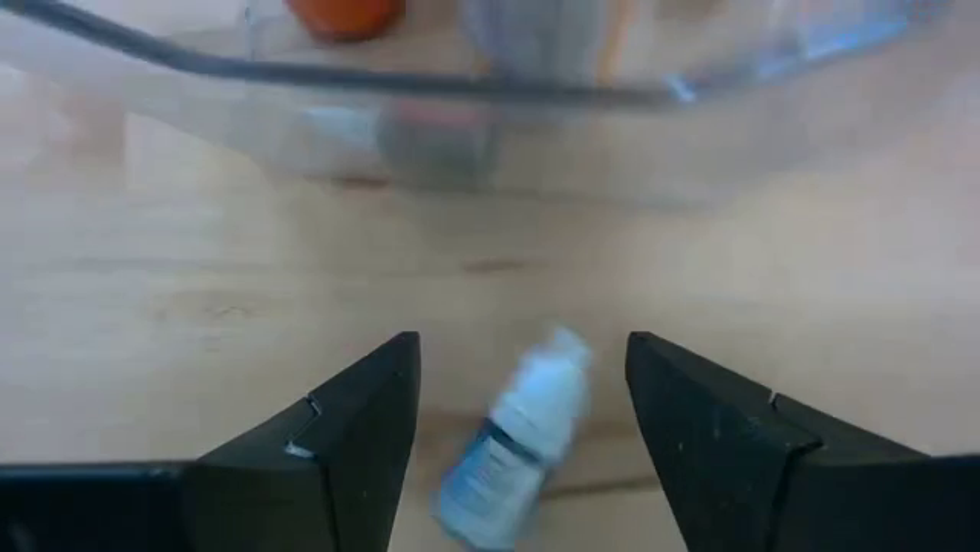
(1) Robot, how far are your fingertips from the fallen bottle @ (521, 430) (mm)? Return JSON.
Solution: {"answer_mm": 17}
